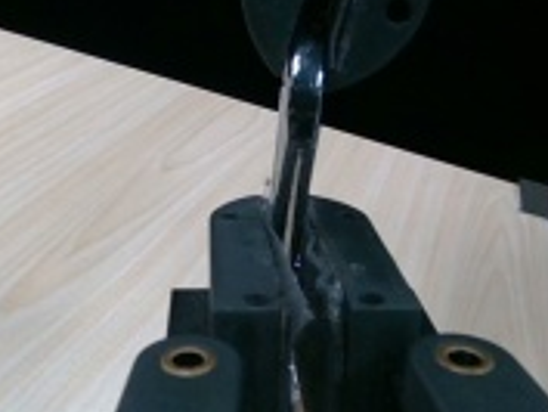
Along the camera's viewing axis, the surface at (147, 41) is 1.05 m out.
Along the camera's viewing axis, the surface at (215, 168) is 0.39 m out.
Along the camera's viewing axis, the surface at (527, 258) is 0.38 m out.
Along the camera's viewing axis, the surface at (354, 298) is 0.08 m out.
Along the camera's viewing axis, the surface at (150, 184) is 0.36 m out.
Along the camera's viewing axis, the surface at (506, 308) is 0.33 m out.
